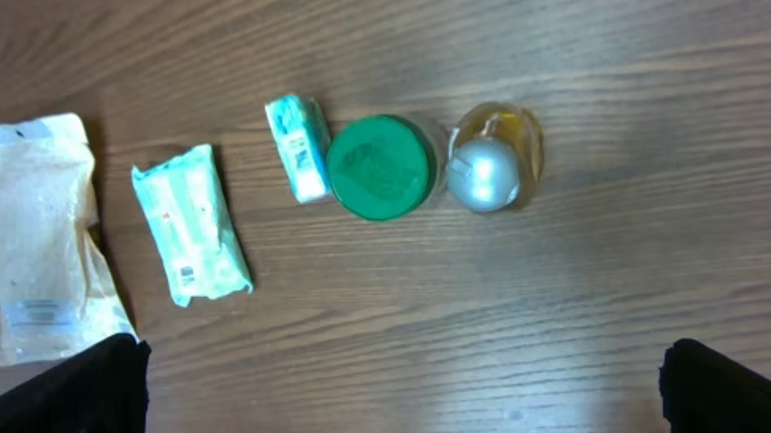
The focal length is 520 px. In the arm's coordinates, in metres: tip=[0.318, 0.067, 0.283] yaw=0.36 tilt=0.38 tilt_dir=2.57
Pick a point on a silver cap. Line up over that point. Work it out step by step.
Silver cap: at (483, 168)
Going straight down, the gripper lands at: (489, 217)
Offset right in the image ≈ -0.003 m
Offset up in the image ≈ 0.021 m
Image right, in the arm's axes = (cos(yaw), sin(yaw)) = (cos(0.36), sin(0.36)) = (0.936, 0.352)
Image up, in the arm's axes = (-sin(yaw), cos(yaw)) = (-0.352, 0.936)
Move = offset right · image right + offset up · image up = -0.003 · (0.936, 0.352) + 0.021 · (-0.352, 0.936) = (-0.010, 0.019) m
New position = tip + move = (0.318, 0.067) + (-0.010, 0.019) = (0.308, 0.086) m
Distance to move = √((-0.010)² + 0.019²) = 0.021 m
Lined up before moving (within 0.02 m)? 0.021 ≥ 0.02, so no
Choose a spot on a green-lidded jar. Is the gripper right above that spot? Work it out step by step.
Green-lidded jar: at (387, 151)
Going straight down, the gripper lands at: (489, 217)
Offset right in the image ≈ -0.069 m
Offset up in the image ≈ 0.021 m
Image right, in the arm's axes = (cos(yaw), sin(yaw)) = (cos(0.36), sin(0.36)) = (0.936, 0.352)
Image up, in the arm's axes = (-sin(yaw), cos(yaw)) = (-0.352, 0.936)
Move = offset right · image right + offset up · image up = -0.069 · (0.936, 0.352) + 0.021 · (-0.352, 0.936) = (-0.072, -0.005) m
New position = tip + move = (0.318, 0.067) + (-0.072, -0.005) = (0.246, 0.062) m
Distance to move = √((-0.072)² + (-0.005)²) = 0.072 m
Lined up (within 0.02 m)? 0.072 ≥ 0.02, so no
